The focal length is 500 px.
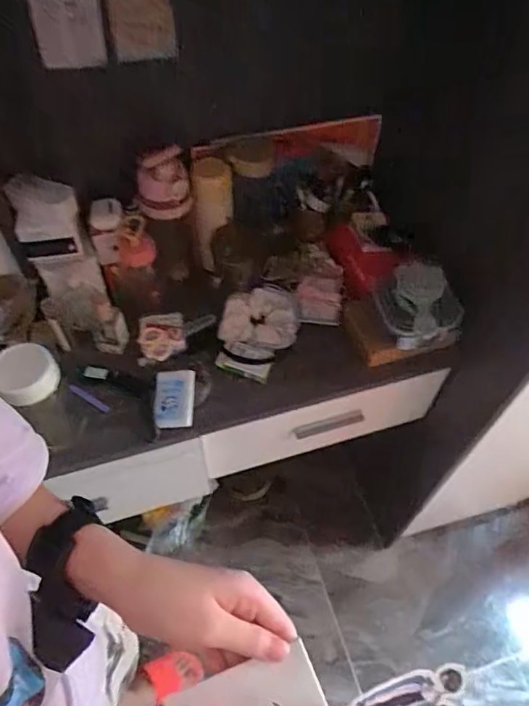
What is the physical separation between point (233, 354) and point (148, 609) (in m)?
0.451

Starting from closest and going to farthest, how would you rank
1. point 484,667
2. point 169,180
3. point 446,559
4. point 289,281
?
point 169,180
point 289,281
point 484,667
point 446,559

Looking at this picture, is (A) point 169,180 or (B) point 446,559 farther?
(B) point 446,559

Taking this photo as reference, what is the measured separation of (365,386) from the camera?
2.507 ft

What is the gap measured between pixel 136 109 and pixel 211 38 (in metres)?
0.186

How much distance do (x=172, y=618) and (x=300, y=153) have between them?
0.654 meters

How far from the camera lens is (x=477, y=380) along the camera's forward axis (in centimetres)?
84.4

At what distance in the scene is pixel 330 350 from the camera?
2.574 feet

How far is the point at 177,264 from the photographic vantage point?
77.5cm

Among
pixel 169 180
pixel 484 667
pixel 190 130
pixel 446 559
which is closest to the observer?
pixel 169 180

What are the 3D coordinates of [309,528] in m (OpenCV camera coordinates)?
(0.120, 0.464, 1.329)

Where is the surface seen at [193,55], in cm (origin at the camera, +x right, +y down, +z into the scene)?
(-9.0, -37.7, 63.8)

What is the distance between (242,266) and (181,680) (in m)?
0.974

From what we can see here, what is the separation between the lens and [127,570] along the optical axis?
338 millimetres

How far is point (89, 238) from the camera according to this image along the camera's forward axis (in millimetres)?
726

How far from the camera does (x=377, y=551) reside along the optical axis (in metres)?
1.334

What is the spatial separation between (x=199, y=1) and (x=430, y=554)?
51.34 inches

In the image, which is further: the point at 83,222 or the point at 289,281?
the point at 289,281

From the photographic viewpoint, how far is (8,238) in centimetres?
69.6

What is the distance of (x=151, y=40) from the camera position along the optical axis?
627mm

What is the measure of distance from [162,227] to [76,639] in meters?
0.550

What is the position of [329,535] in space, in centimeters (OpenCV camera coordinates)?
(16.9, 47.4, 130.8)
